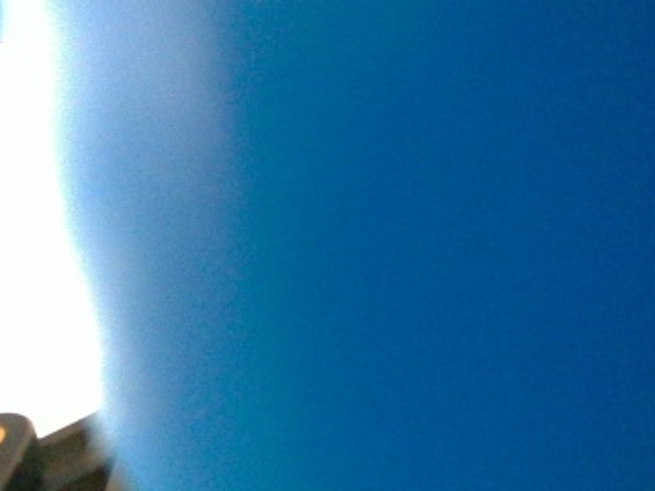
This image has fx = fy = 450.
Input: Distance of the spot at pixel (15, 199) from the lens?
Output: Approx. 22.5 cm.
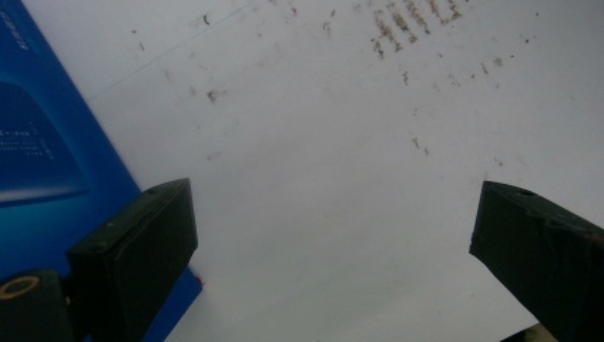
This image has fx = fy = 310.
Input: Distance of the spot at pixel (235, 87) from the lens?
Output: Approx. 21.3 cm.
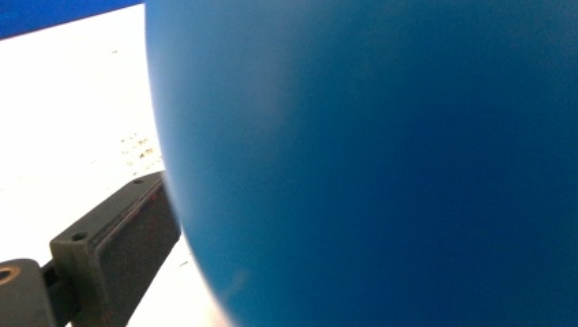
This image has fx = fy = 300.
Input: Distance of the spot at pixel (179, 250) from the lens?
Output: Approx. 16.8 cm.
